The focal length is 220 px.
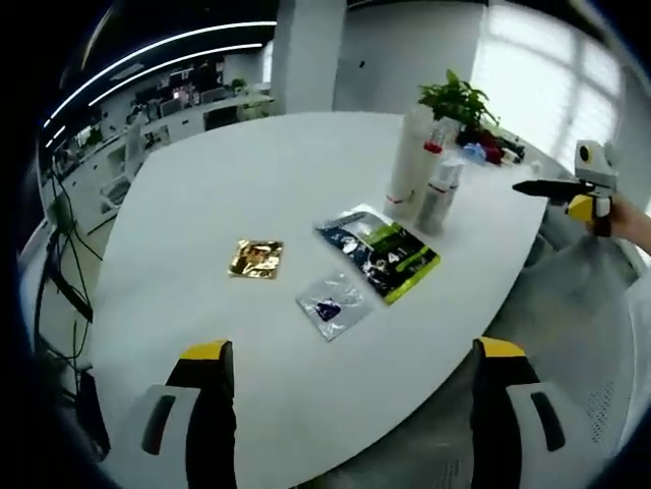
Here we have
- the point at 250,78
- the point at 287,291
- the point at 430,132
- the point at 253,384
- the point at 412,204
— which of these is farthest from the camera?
the point at 250,78

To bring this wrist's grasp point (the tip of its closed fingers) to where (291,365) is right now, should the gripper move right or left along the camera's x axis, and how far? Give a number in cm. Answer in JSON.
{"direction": "left", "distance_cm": 4.9}

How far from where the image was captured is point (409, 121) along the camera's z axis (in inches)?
9.26

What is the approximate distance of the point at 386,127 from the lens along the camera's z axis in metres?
0.88

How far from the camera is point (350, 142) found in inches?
24.89

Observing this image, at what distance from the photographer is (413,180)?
0.32 m

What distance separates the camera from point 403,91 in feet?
6.91

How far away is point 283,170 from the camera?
1.450ft

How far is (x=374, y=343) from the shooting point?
0.662 feet

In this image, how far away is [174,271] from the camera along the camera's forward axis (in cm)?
22.7

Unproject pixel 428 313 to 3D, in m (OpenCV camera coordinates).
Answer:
(0.096, 0.072, 0.231)

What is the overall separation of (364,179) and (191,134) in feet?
6.99

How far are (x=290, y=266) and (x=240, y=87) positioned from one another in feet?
18.02

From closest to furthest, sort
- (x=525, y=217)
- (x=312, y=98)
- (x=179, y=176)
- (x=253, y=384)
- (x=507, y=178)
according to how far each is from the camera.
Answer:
(x=253, y=384) < (x=179, y=176) < (x=525, y=217) < (x=507, y=178) < (x=312, y=98)

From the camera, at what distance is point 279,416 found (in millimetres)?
141

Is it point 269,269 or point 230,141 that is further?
point 230,141

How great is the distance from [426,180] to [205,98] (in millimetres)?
3840

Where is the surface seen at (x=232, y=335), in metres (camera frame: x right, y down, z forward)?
(-0.118, 0.087, 0.188)

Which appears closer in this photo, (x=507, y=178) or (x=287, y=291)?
(x=287, y=291)

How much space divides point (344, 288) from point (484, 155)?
84.7cm

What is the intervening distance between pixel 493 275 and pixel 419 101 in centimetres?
100.1

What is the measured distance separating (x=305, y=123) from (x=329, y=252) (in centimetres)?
76.9

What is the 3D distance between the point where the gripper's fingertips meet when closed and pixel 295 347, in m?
0.09

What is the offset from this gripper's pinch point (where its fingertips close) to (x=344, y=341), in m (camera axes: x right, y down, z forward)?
(0.001, 0.039, 0.077)

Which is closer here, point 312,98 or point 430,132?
point 430,132

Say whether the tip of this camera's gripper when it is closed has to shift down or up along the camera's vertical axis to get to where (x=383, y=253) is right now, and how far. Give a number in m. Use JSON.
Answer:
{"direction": "up", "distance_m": 0.048}

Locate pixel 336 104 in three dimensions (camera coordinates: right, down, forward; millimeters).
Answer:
(-167, -2397, 2926)
